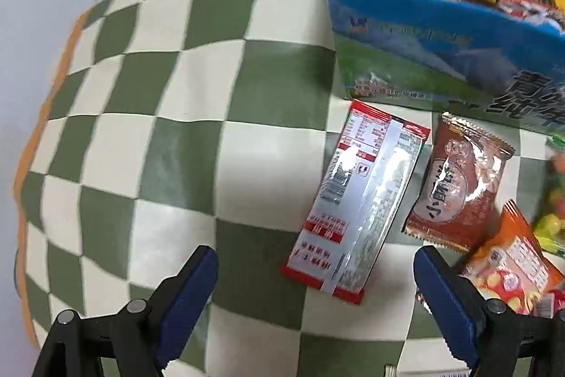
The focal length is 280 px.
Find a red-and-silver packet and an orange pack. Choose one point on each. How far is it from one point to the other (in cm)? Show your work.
Red-and-silver packet: at (358, 203), depth ≈ 16.6 cm
Orange pack: at (513, 266), depth ≈ 14.2 cm
Offset in the image plane ≈ 11.7 cm
Depth offset = 16.6 − 14.2 = 2.4 cm
Total distance = √(offset in the image plane² + depth offset²) = √(11.7² + 2.4²) = 11.9 cm
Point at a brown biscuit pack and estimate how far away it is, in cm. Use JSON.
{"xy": [457, 190], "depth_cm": 15.9}
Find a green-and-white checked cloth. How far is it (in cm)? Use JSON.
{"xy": [176, 134], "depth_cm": 19.1}
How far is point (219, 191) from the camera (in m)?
0.177
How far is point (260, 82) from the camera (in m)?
0.188
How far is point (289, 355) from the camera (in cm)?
16.1
